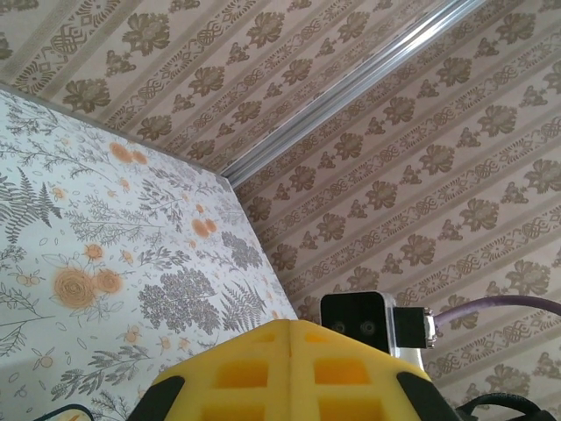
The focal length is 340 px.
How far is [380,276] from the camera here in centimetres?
73.1

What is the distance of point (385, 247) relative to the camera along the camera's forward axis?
0.737 m

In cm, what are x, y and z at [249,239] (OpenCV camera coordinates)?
(-7.6, 6.4, 76.4)

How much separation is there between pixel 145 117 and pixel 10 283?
39.3cm

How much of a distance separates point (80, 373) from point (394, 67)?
2.644ft

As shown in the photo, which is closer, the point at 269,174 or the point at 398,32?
the point at 398,32

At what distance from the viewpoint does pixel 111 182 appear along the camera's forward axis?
1.593 feet

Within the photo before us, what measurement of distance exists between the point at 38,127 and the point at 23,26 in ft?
0.382

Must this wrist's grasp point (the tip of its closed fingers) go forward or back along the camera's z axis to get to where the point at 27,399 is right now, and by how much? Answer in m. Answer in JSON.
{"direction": "forward", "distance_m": 0.166}

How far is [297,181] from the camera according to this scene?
0.845 meters

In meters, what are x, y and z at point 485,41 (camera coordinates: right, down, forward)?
(0.424, -0.356, 0.711)

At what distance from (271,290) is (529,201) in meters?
0.531

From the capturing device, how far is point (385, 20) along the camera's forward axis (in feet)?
2.283

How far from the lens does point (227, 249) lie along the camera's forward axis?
2.158ft

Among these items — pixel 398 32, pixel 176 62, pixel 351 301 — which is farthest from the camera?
pixel 398 32

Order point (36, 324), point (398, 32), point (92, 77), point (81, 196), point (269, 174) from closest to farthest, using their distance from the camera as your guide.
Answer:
1. point (36, 324)
2. point (81, 196)
3. point (92, 77)
4. point (398, 32)
5. point (269, 174)

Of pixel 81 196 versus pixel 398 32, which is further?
pixel 398 32

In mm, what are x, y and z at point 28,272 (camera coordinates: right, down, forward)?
(-237, 57, 314)

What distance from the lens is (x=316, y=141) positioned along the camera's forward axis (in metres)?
0.838

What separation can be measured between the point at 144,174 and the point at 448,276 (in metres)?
0.604

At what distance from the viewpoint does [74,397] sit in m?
0.286

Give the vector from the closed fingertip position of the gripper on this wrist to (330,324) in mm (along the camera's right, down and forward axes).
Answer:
(27, 34, 113)

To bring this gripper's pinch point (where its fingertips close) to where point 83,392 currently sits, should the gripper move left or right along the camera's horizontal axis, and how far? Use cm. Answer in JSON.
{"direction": "left", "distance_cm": 17.6}

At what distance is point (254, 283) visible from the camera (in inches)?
26.35

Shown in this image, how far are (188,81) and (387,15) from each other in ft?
1.384

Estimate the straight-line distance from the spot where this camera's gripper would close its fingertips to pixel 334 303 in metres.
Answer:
0.121
